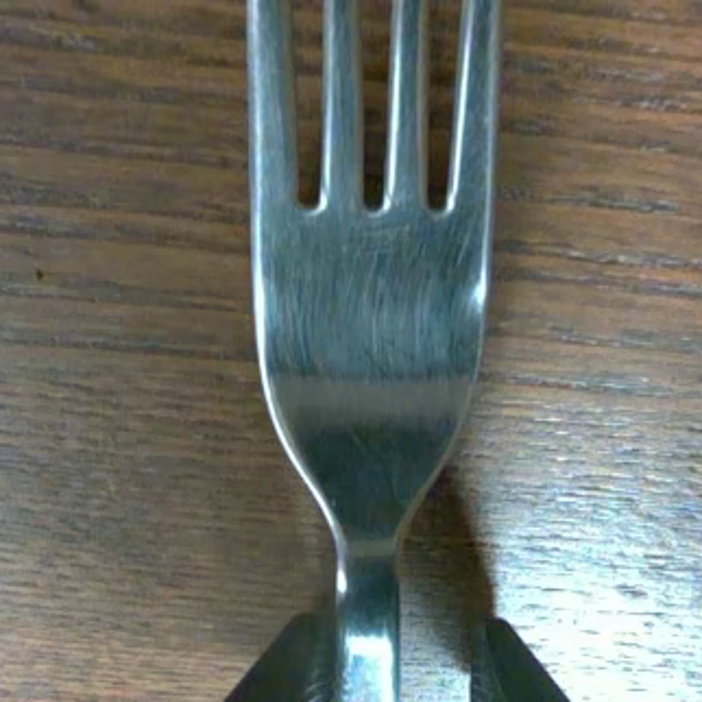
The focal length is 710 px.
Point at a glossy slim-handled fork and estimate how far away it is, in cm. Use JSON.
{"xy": [367, 273], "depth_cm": 7.9}
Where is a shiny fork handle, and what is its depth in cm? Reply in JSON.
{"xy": [367, 581], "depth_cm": 9.0}
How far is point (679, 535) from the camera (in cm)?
9.4
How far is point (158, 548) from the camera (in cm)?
9.2
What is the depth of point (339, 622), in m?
0.092
